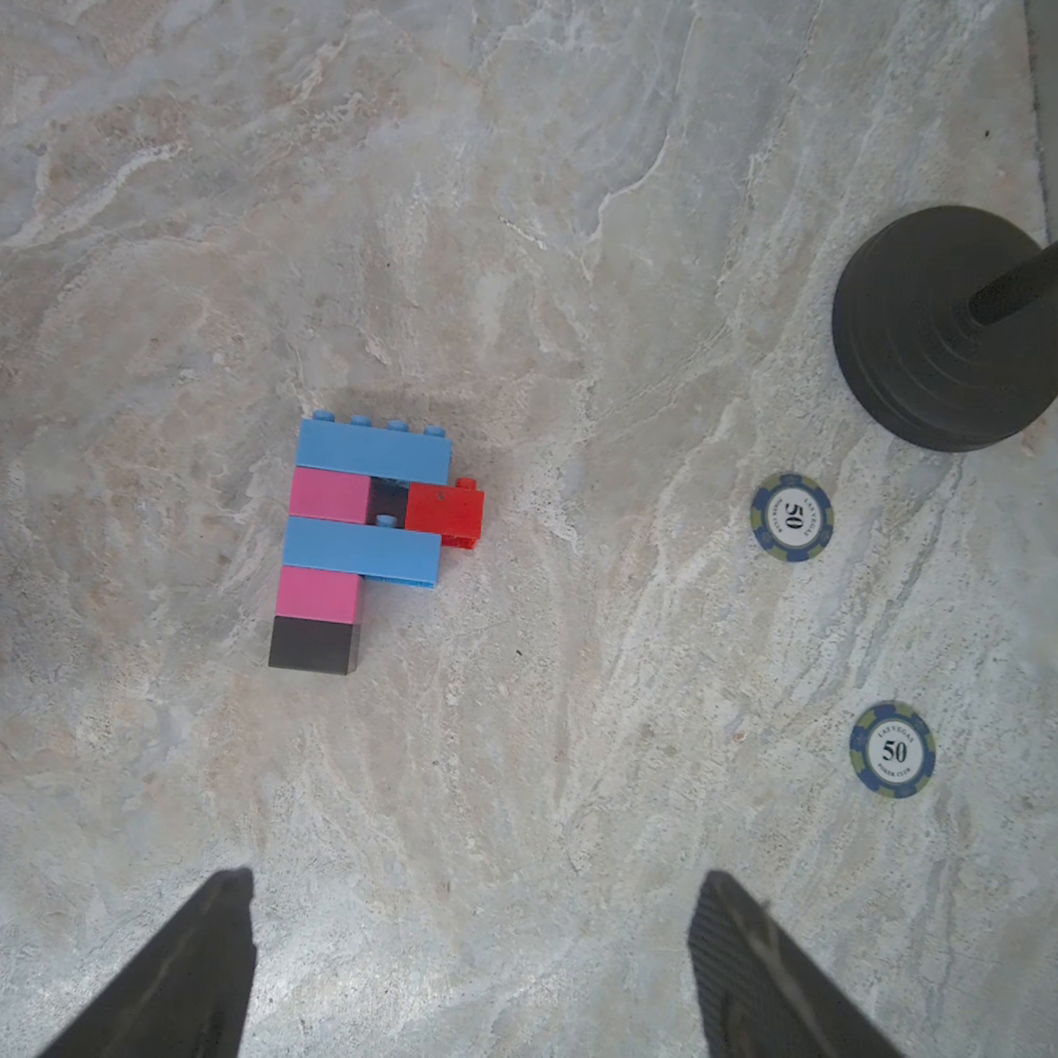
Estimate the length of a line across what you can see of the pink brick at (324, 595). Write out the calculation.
Real span ≈ 3.2 cm
Edge pixels: (278, 590), (358, 599)
Span in the image = √((358 - 278)² + (599 - 590)²) = 81 px
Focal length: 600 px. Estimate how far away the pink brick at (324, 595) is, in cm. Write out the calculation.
Distance from the camera = focal length · real span / span in the image = 600 · 3.2 / 81 = 23.7 cm
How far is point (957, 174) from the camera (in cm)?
31.9
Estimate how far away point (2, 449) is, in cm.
27.5
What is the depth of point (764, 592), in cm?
28.8
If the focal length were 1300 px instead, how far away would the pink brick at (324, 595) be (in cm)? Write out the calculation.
Distance from the camera = focal length · real span / span in the image = 1300 · 3.2 / 81 = 51.4 cm
